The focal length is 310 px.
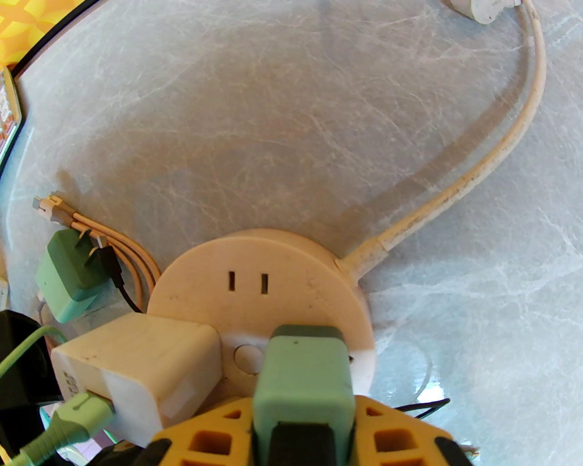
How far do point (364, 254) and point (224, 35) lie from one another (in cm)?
13.5

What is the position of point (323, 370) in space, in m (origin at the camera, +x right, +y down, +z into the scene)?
(0.008, 0.033, 0.078)

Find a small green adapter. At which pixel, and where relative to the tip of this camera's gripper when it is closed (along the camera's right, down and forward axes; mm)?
(63, 278), offset (-130, -33, 42)

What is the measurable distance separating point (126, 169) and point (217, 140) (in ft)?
0.187

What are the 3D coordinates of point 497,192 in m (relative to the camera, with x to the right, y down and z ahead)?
(0.099, -0.028, 0.122)

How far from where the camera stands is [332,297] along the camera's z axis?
0.348 ft

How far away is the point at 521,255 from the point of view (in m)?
0.123

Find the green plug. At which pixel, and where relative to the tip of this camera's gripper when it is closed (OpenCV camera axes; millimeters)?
[302, 373], offset (0, -16, -13)

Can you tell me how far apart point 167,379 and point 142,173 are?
11.1 centimetres

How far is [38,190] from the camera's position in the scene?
15.9 cm

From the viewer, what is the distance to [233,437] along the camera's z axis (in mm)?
64

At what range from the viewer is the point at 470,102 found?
0.385 feet

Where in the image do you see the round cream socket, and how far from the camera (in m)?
(273,268), 0.107 m

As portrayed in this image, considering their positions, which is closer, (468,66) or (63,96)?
(468,66)

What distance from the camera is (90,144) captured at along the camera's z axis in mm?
148

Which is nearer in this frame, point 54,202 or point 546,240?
point 546,240

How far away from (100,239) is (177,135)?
69 millimetres

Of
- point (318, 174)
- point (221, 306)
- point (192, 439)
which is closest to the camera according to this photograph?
point (192, 439)

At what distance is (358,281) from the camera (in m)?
0.135

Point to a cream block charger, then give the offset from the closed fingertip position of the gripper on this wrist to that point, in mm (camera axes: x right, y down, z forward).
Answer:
[136, 359], offset (-53, -14, -6)

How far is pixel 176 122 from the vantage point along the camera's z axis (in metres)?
0.138
